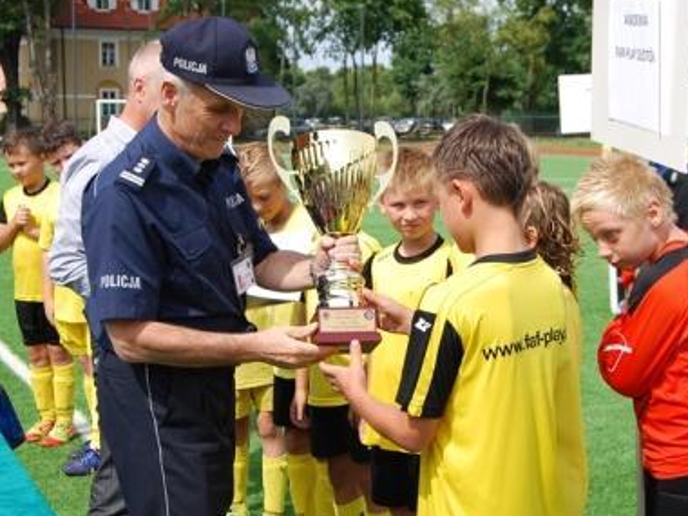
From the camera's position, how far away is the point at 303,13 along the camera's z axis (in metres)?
68.6

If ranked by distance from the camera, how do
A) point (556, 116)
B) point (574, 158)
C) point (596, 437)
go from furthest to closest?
point (556, 116) > point (574, 158) > point (596, 437)

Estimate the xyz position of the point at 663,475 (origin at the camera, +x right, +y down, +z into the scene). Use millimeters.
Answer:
(1009, 686, 3317)

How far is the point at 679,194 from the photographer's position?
35.7ft

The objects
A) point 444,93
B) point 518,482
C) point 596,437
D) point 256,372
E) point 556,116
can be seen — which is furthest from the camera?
point 444,93

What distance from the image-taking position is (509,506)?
9.16 ft

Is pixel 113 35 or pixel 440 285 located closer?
pixel 440 285

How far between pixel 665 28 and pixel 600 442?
3.88 meters

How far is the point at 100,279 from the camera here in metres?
2.79

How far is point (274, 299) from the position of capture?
484cm

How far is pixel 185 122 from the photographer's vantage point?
2892mm

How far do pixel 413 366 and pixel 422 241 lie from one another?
4.52 ft

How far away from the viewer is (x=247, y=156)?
481cm

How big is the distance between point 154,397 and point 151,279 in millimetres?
331

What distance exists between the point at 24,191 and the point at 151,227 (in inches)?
181

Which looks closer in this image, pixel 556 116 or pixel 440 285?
pixel 440 285

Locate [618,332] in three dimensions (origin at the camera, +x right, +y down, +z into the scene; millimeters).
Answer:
(855, 231, 3289)

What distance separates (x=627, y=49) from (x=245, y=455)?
2.90m

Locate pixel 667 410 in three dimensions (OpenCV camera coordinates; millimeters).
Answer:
(1010, 475, 3288)

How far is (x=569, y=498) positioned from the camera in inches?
119

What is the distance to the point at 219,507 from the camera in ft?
9.78

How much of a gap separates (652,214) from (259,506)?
11.1 ft

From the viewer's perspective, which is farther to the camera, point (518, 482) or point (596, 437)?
point (596, 437)
